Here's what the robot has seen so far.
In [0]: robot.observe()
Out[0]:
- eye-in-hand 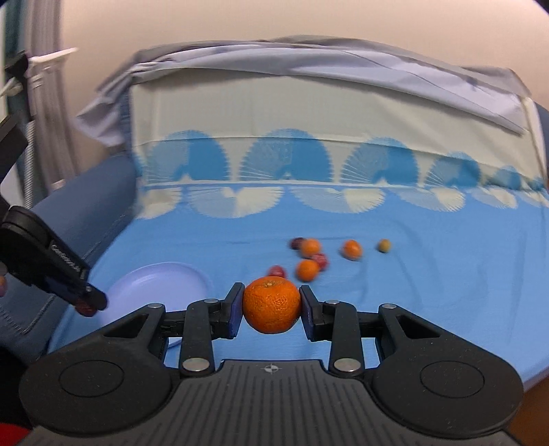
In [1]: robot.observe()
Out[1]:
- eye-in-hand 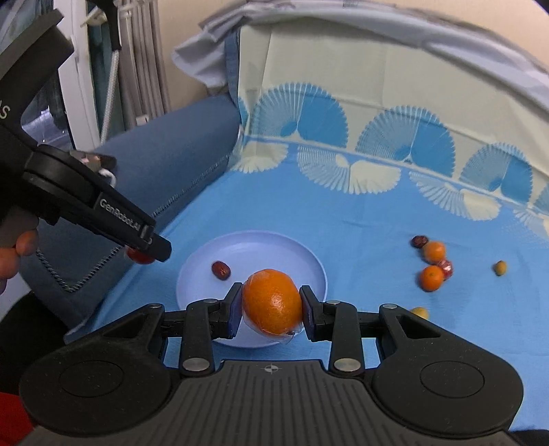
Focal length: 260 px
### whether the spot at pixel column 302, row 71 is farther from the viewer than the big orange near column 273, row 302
Yes

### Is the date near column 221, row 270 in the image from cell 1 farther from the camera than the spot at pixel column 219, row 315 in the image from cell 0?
Yes

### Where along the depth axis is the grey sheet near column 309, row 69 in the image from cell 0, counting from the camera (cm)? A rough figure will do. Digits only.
62

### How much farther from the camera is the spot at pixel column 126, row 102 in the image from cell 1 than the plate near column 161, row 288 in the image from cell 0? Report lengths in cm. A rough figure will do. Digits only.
30

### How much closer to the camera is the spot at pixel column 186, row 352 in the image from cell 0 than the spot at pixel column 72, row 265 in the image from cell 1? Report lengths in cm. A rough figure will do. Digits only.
20

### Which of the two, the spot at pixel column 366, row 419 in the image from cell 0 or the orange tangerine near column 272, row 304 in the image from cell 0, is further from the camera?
orange tangerine near column 272, row 304 in the image from cell 0

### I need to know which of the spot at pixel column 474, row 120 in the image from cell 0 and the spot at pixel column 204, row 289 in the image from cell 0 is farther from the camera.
spot at pixel column 474, row 120 in the image from cell 0

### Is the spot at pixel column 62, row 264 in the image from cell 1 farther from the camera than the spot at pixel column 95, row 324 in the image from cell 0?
No

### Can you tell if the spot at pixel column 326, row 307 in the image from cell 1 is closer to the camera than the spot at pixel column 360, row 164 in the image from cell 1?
Yes

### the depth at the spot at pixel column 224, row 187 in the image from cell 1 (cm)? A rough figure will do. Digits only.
56

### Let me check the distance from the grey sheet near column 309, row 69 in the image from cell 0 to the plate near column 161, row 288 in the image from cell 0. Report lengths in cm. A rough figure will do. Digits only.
66

